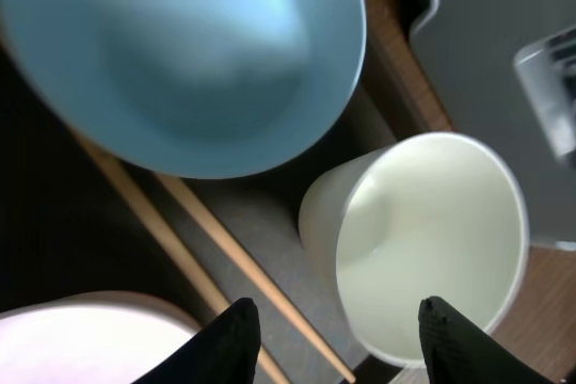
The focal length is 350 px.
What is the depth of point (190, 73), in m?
0.159
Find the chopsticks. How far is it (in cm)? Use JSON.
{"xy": [249, 270], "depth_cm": 17.5}
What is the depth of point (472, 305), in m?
0.130
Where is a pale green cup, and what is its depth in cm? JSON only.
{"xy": [420, 245], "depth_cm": 16.8}
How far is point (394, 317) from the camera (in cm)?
14.0
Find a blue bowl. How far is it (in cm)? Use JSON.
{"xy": [195, 74], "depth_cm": 16.0}
